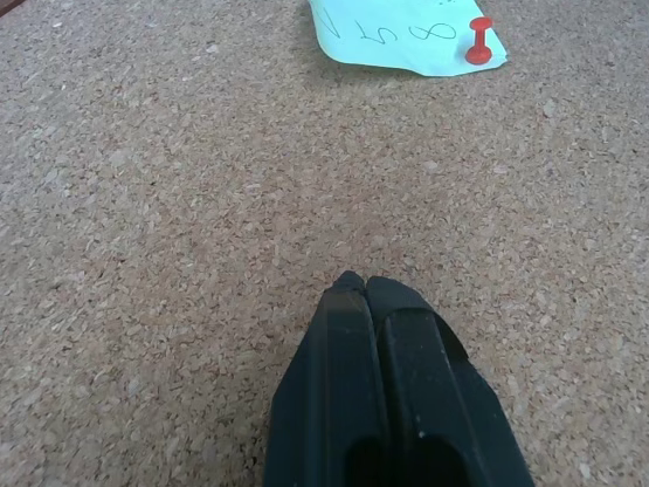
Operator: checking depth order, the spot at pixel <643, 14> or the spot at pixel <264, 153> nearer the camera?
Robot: spot at pixel <264, 153>
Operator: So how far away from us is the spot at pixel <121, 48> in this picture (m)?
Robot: 0.156
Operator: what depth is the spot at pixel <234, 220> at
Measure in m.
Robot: 0.117
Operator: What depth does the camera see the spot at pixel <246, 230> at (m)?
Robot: 0.115
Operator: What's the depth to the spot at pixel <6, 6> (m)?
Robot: 0.166
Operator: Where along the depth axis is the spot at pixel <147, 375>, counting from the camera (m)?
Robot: 0.095
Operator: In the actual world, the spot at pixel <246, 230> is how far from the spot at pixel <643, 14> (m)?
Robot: 0.171
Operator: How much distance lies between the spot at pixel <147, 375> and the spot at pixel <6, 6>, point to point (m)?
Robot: 0.155
